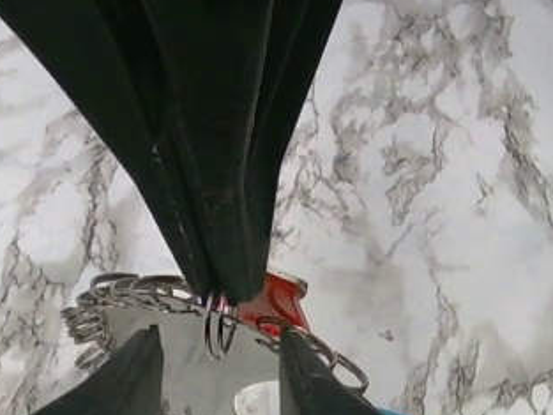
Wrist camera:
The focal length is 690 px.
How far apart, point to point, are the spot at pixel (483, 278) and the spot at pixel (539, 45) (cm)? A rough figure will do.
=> That's roughly 22 centimetres.
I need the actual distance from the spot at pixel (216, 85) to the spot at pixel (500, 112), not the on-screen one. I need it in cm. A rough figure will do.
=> Best guess: 46 centimetres.
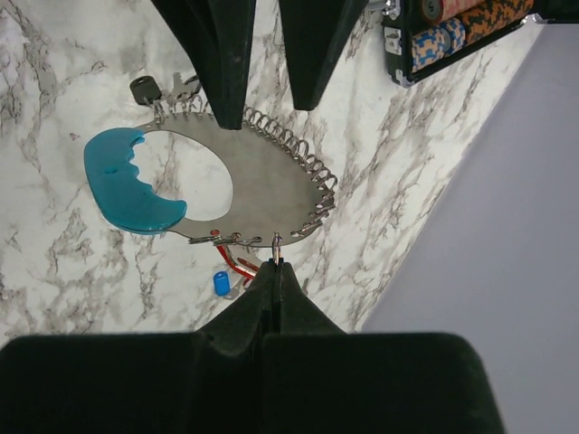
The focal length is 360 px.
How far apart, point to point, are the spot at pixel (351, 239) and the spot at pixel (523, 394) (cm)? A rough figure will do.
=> That's roughly 36 centimetres.
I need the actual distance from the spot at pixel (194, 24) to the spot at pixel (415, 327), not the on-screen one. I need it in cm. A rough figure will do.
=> Best guess: 74 centimetres.
